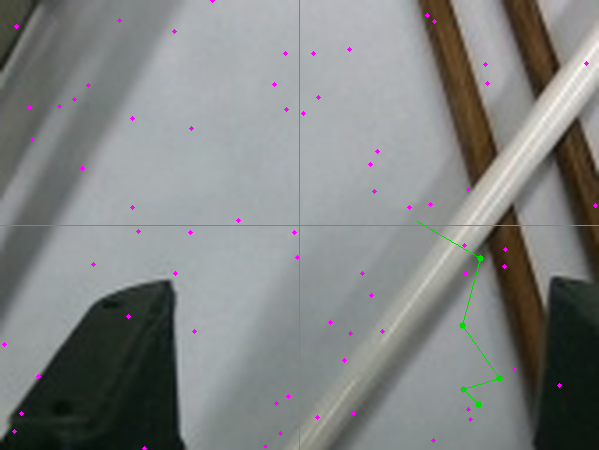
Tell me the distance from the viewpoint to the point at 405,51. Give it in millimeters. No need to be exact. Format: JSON {"result_mm": 143}
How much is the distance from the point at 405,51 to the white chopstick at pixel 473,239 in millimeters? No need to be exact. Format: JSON {"result_mm": 36}
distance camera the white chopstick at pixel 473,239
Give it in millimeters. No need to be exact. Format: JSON {"result_mm": 138}
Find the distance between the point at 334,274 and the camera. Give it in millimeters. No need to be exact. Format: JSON {"result_mm": 139}
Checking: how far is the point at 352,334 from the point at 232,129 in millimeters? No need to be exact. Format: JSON {"result_mm": 43}
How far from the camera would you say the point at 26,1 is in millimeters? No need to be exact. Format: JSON {"result_mm": 139}
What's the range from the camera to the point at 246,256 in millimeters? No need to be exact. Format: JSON {"result_mm": 140}
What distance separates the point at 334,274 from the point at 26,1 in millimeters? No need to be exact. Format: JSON {"result_mm": 73}
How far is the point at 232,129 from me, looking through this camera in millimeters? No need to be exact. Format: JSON {"result_mm": 143}
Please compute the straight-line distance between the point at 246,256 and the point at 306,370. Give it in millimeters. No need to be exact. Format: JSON {"result_mm": 23}
